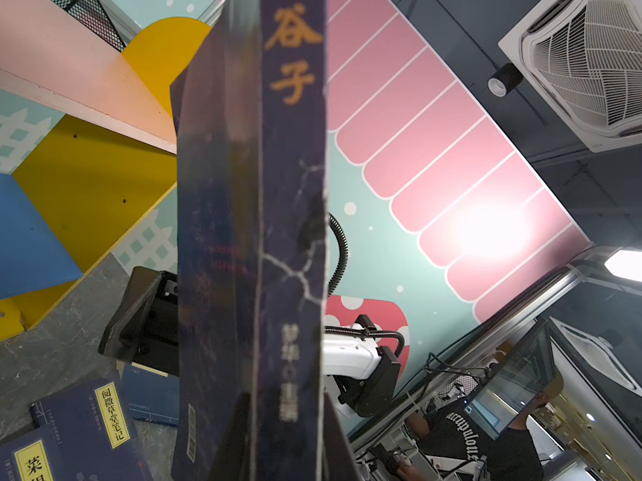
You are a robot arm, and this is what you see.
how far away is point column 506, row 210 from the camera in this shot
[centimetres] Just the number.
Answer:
83.1
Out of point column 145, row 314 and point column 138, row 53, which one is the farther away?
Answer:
point column 138, row 53
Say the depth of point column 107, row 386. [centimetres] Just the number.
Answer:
52.4
